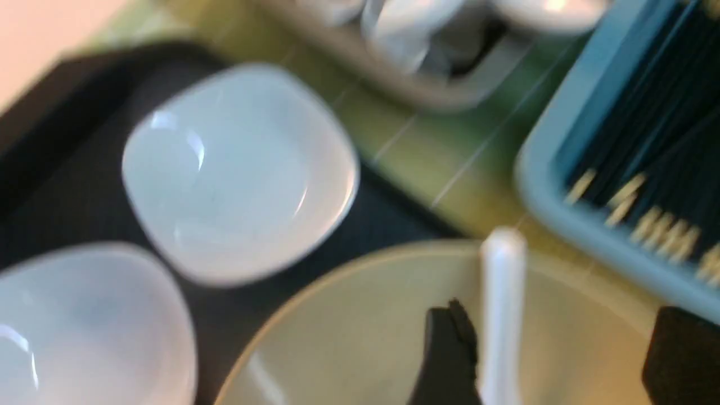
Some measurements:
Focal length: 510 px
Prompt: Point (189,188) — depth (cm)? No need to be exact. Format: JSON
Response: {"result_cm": 31}

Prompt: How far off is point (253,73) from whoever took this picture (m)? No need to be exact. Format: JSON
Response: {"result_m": 0.31}

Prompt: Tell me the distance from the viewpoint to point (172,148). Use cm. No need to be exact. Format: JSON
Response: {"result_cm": 32}

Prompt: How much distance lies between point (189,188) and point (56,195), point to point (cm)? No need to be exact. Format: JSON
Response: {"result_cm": 9}

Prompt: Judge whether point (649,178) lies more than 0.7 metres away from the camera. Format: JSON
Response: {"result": false}

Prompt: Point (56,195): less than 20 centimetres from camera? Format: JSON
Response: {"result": false}

